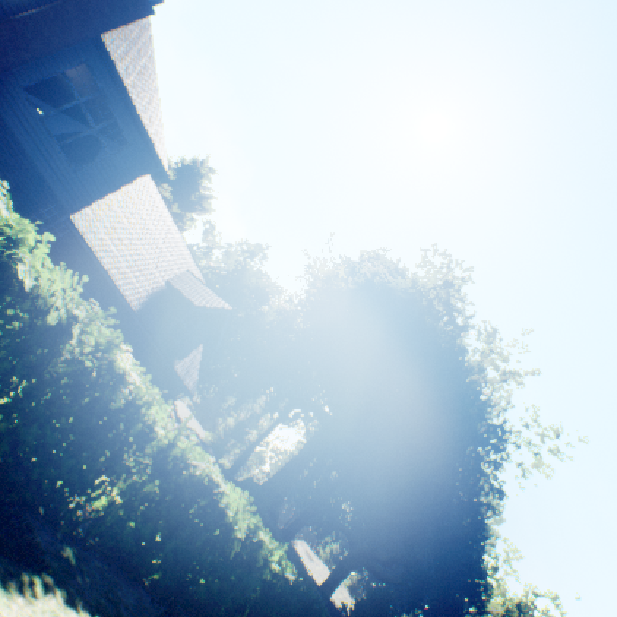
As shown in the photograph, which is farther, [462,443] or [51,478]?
[462,443]

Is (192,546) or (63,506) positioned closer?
(63,506)

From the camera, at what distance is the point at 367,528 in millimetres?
55929

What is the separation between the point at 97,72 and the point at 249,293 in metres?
54.5

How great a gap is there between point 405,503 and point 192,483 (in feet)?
152

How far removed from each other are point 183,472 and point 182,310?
12109mm

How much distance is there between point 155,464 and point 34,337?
3.59 metres

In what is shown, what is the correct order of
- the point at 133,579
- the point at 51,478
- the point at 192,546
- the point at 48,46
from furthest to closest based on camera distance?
the point at 48,46 > the point at 192,546 > the point at 133,579 > the point at 51,478

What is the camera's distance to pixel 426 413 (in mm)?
33057

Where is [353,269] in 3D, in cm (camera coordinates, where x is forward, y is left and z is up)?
(5399, -541, 483)

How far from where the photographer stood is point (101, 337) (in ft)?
23.9

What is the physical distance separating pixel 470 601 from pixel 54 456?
56565 mm

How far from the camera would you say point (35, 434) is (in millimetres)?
7121

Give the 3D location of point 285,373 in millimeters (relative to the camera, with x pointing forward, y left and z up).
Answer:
(49710, 2079, -6309)

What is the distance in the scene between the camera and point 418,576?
52472 millimetres

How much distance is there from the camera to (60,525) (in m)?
8.12

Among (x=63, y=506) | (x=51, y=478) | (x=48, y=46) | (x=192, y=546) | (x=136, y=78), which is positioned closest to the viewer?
(x=51, y=478)

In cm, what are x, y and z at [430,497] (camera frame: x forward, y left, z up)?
(4856, -1241, -1840)

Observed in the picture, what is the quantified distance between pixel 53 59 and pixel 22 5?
1.43 metres

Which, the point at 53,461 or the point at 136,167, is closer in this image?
the point at 53,461

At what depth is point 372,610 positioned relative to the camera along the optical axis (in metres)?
25.5

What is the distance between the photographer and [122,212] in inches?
735

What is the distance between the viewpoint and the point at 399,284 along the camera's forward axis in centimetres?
4262
